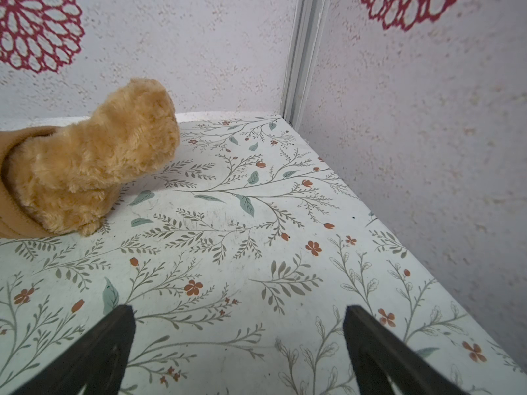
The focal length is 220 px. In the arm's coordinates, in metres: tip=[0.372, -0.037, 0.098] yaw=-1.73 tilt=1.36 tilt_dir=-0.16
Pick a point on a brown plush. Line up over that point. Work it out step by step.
Brown plush: at (36, 184)
Spot straight below the gripper: (237, 381)
Gap right in the picture ≈ -0.168 m
Gap up in the picture ≈ 0.101 m
Picture right, in the arm's axes = (cos(yaw), sin(yaw)) = (cos(-1.73), sin(-1.73)) = (-0.159, -0.987)
Picture up, in the arm's axes = (-sin(yaw), cos(yaw)) = (0.987, -0.159)
Move = gap right × picture right + gap up × picture up = -0.168 × (-0.159, -0.987) + 0.101 × (0.987, -0.159) = (0.126, 0.150) m
Goal = tip + move = (0.372, -0.037) + (0.126, 0.150) = (0.498, 0.113) m
Distance to move = √(0.126² + 0.150²) = 0.196 m
Lined up to begin with (within 0.02 m)? 0.196 ≥ 0.02, so no
